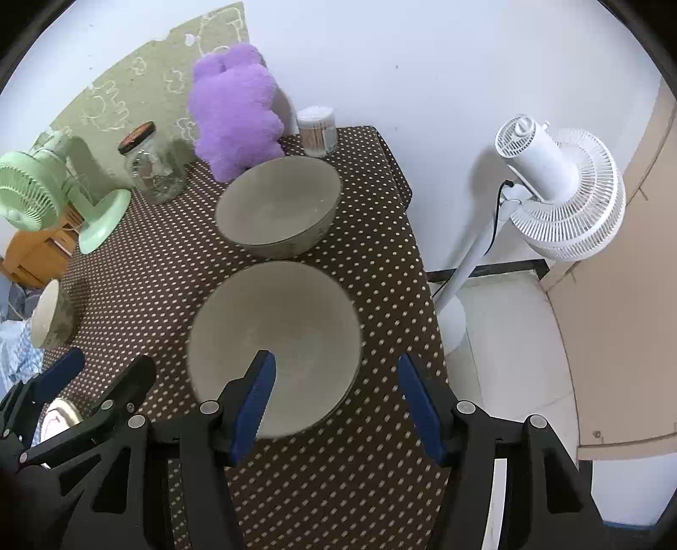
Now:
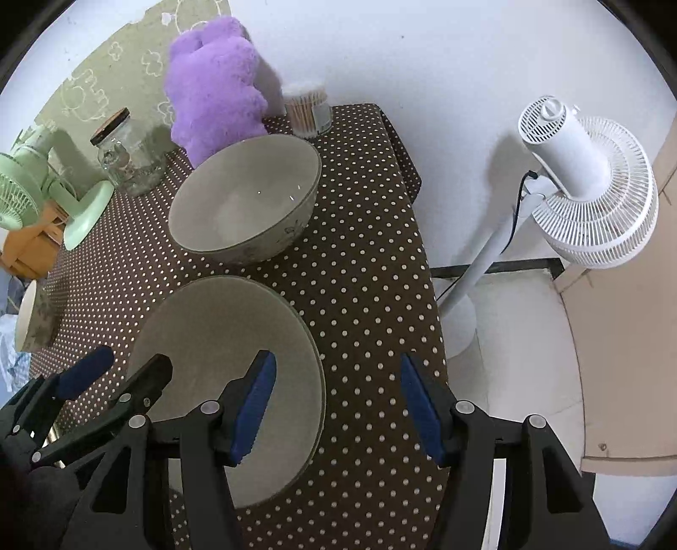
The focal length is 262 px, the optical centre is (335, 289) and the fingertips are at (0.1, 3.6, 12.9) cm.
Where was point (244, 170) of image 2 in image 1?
[276, 186]
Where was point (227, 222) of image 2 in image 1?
[262, 227]
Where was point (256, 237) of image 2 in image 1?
[294, 237]
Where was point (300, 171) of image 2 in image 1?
[323, 189]
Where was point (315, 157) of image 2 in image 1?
[337, 178]
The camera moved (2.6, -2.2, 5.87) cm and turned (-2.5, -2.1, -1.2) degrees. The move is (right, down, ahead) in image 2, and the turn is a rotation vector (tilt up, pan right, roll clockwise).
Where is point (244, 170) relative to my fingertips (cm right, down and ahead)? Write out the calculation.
Match in image 1: (276, 186)
Lens distortion: too large to triangulate
Depth ≈ 20.5 cm
Right of the camera ≈ -8.1 cm
Down from the camera ≈ -10.6 cm
From the fingertips = (right, down, depth) - fingertips = (-8.1, -10.6, 20.5) - (0.1, 3.6, 12.9) = (-8.2, -14.2, 7.6) cm
If I closed now, would that point be between the fingertips? no
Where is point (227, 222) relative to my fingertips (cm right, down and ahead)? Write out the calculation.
Match in image 1: (262, 227)
Lens distortion: too large to triangulate
Depth ≈ 20.6 cm
Right of the camera ≈ -9.4 cm
Down from the camera ≈ -5.8 cm
From the fingertips = (right, down, depth) - fingertips = (-9.4, -5.8, 20.6) - (0.1, 3.6, 12.9) = (-9.5, -9.4, 7.7) cm
If I closed now, would that point be between the fingertips? no
